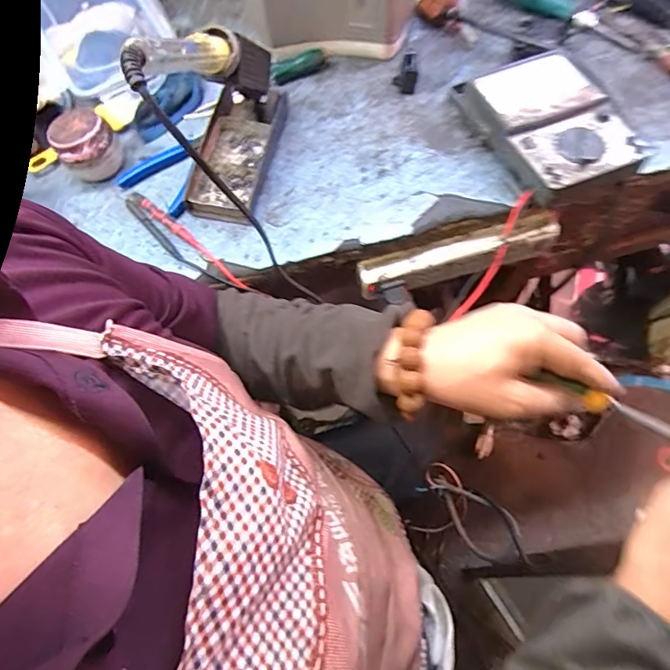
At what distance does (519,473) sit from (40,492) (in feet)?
3.67

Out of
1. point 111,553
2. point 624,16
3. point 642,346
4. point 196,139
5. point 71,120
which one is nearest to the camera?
point 111,553

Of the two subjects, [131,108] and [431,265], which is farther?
[131,108]

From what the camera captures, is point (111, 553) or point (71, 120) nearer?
point (111, 553)

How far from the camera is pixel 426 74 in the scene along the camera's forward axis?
60.0 centimetres

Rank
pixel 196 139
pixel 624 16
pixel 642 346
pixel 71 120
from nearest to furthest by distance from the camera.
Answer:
1. pixel 71 120
2. pixel 196 139
3. pixel 624 16
4. pixel 642 346

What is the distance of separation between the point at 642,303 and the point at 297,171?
42.44 inches

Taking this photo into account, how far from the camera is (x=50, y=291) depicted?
10.37 inches

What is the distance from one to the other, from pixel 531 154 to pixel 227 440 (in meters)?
0.40

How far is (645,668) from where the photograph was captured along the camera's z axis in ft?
0.83

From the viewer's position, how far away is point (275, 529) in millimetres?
228

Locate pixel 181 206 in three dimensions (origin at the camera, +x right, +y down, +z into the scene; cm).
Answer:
(-15.9, -13.3, 50.8)

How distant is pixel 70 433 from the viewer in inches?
8.85

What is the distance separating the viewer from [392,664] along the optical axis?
359 mm

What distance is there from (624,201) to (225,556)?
2.076 ft

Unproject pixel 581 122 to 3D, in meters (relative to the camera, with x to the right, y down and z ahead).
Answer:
(0.242, -0.208, 0.482)

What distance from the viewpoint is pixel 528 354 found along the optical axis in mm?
341

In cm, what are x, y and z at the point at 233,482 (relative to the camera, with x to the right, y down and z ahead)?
(-4.5, 6.6, 21.8)

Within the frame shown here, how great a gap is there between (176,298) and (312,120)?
0.937ft

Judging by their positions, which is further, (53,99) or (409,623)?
(53,99)

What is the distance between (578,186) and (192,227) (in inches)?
14.65

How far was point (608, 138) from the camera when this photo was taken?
0.47 m

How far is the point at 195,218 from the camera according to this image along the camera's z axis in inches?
19.86
